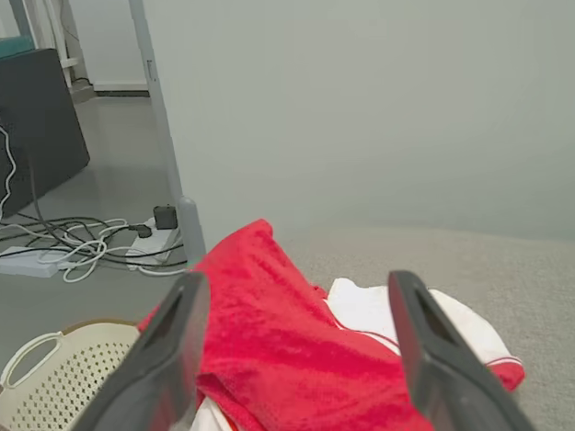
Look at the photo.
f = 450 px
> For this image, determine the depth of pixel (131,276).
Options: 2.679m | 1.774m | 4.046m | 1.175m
1.175m
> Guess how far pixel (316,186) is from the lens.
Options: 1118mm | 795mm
795mm
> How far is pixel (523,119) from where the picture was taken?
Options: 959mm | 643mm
643mm
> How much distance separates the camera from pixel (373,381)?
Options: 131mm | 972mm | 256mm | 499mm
256mm
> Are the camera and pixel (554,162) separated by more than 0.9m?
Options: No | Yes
No
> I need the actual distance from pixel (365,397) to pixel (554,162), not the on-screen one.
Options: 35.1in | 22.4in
22.4in
